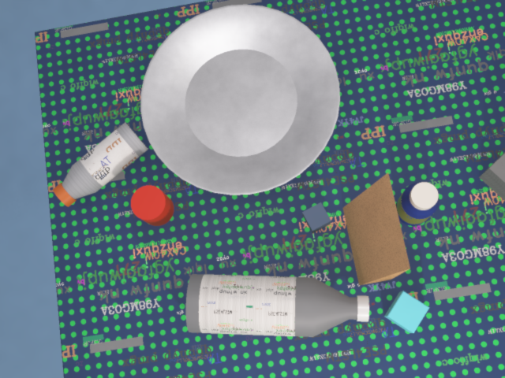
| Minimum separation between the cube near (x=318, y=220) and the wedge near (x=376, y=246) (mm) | 19 mm |
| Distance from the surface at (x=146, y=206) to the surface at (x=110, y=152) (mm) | 87 mm |
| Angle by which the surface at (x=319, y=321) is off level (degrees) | 43 deg |
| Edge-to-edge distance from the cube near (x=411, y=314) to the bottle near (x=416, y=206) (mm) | 84 mm |
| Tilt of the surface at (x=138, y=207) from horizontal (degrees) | 0 deg |
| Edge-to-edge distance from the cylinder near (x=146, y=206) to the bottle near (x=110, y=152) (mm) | 44 mm |
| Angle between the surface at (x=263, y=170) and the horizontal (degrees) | 23 deg |
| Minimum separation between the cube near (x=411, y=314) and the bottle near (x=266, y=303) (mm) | 22 mm |
